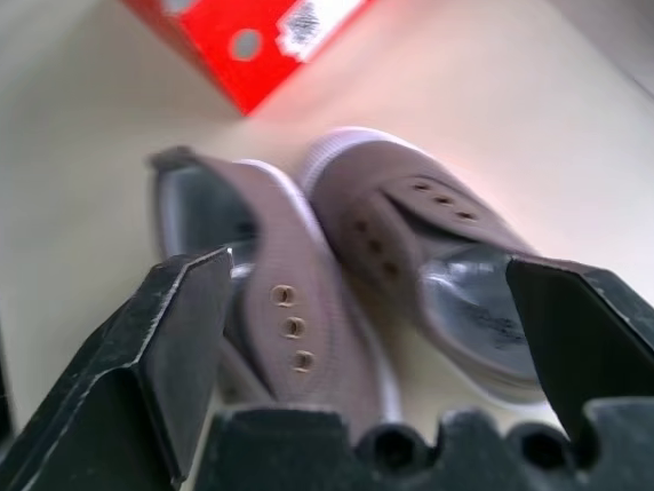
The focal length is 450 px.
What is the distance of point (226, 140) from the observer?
0.273m

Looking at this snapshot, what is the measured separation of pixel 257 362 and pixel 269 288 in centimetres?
2.6

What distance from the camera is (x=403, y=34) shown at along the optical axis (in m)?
0.270

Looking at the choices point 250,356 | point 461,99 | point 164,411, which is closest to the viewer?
point 164,411

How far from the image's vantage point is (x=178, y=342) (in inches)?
2.80

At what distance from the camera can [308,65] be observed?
0.277m

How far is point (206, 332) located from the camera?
84mm

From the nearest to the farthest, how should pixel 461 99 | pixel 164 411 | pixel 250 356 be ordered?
pixel 164 411, pixel 250 356, pixel 461 99

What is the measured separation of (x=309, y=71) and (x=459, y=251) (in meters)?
0.168

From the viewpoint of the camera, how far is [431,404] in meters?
0.193

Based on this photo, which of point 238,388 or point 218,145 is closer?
point 238,388

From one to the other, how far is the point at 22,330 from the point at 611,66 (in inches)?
14.22

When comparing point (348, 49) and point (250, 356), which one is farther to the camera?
point (348, 49)

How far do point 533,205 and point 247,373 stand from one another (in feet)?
0.516

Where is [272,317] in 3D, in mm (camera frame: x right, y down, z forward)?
(-19, 25, 160)

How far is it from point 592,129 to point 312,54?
16.3cm

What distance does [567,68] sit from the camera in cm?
24.1

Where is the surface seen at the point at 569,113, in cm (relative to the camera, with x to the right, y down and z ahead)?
(12.7, -6.9, 23.2)

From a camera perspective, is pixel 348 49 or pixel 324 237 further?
pixel 348 49

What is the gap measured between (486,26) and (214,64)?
158mm

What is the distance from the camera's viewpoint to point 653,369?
2.39 inches

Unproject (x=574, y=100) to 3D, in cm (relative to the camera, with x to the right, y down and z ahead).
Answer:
(13.1, -7.7, 23.4)

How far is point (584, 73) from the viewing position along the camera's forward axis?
0.238 meters
